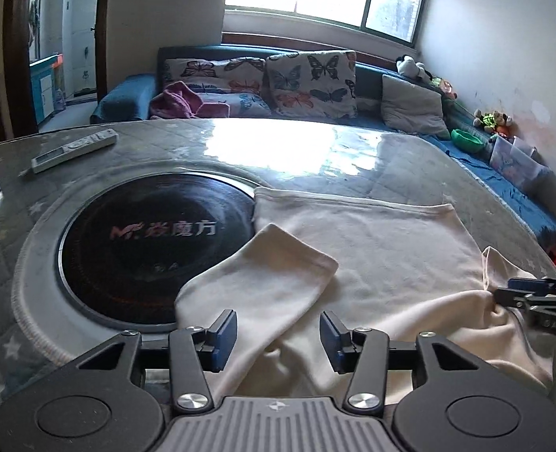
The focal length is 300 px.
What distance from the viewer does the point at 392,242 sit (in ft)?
1.021

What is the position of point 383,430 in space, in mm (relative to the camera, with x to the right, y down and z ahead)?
(23, 43, 49)

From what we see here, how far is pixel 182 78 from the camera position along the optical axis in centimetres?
145.9

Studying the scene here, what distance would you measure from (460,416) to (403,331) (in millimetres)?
166

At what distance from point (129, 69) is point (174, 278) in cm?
182.3

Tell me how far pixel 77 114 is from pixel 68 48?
1151mm

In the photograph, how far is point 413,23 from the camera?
2.313m

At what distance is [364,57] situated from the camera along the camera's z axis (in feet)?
7.138

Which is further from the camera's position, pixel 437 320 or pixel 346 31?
pixel 346 31

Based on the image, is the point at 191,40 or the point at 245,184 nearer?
the point at 245,184

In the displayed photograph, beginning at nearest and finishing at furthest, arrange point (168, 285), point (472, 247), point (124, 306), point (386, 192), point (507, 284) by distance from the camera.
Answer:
point (124, 306)
point (168, 285)
point (507, 284)
point (472, 247)
point (386, 192)

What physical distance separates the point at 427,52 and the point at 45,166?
3.214 meters

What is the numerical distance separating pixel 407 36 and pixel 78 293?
133.41 inches

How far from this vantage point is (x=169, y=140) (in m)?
0.451

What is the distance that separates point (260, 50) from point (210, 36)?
0.328 meters

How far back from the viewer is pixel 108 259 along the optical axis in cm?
24.2

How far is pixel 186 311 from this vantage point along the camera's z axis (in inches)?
7.88

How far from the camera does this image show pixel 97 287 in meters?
0.216

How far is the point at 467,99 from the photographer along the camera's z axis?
6.657 feet

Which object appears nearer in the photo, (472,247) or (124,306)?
(124,306)

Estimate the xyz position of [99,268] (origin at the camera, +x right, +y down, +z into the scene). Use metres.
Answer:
(-0.163, 0.036, 0.231)

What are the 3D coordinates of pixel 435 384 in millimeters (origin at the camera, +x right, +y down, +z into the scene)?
(41, 40, 60)

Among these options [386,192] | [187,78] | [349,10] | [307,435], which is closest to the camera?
[307,435]
